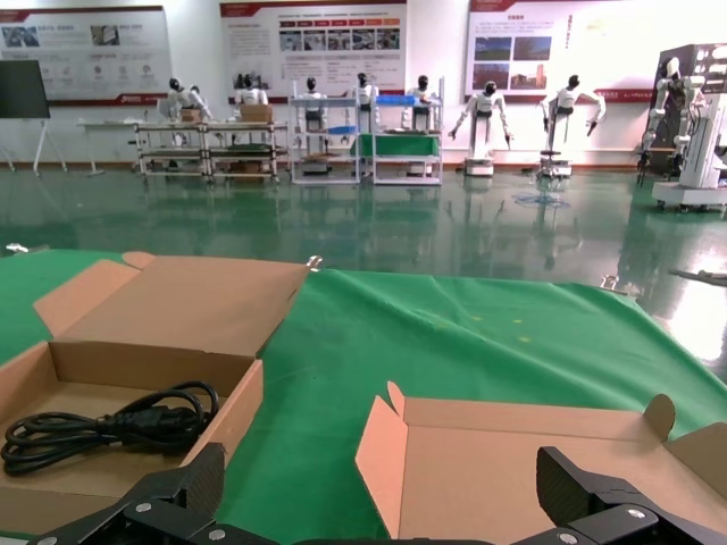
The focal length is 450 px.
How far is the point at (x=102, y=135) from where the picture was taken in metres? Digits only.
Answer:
6.06
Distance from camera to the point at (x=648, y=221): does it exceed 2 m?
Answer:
Yes
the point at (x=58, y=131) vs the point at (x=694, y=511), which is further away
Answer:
point at (x=58, y=131)
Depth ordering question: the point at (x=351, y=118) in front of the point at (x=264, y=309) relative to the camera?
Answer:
No
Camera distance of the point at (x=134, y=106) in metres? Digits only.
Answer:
5.93
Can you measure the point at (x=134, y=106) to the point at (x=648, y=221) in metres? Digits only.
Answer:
6.25
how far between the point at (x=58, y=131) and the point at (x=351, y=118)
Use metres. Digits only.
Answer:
4.21
